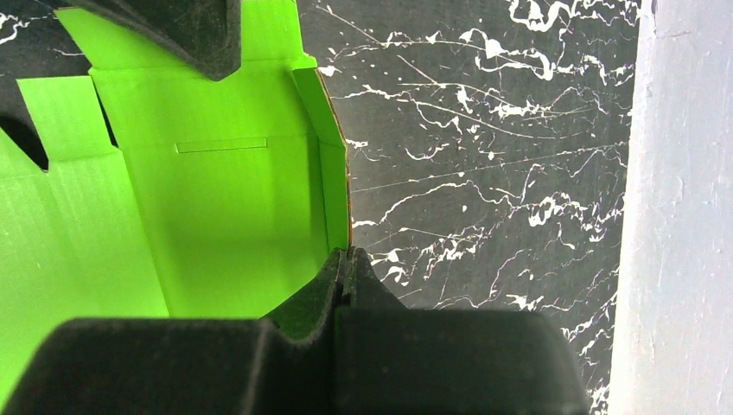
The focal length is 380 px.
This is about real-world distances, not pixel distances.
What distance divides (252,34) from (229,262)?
0.095 m

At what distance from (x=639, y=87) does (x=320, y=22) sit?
0.410 metres

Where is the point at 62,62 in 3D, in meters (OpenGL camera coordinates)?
(-0.118, 0.058, -0.144)

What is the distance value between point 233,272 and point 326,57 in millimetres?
124

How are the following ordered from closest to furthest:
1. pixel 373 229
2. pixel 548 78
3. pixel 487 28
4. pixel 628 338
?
1. pixel 373 229
2. pixel 487 28
3. pixel 548 78
4. pixel 628 338

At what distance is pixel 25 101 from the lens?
131 mm

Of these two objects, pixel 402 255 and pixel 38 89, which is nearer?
pixel 38 89

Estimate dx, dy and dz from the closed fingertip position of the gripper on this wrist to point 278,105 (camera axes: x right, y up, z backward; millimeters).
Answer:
(-27, 60, 0)

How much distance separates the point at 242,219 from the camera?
0.163m

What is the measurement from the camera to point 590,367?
1.534ft

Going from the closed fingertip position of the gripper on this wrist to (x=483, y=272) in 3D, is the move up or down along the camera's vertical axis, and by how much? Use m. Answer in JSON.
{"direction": "down", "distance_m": 0.034}

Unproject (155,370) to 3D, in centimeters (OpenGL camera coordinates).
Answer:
(-1.7, -1.3, -3.0)

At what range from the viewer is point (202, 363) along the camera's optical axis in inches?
1.20

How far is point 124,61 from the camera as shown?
0.431 ft

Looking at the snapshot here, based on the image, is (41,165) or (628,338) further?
(628,338)

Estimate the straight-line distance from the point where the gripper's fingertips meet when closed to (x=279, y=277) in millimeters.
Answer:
40

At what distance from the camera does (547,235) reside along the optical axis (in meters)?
0.362

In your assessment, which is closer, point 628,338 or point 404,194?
point 404,194

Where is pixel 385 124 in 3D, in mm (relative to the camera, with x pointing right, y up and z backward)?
(12, 54, -235)

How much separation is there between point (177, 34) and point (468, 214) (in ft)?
0.765

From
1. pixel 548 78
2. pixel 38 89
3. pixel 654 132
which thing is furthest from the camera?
pixel 654 132

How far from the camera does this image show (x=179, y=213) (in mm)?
159

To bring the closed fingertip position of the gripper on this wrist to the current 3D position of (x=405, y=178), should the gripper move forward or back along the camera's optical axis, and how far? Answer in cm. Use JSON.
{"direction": "forward", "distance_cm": 10.1}

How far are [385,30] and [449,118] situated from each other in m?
0.075

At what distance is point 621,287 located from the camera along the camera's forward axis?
1.591 ft

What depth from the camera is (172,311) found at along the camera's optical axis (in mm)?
169

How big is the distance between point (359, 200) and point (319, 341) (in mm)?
181
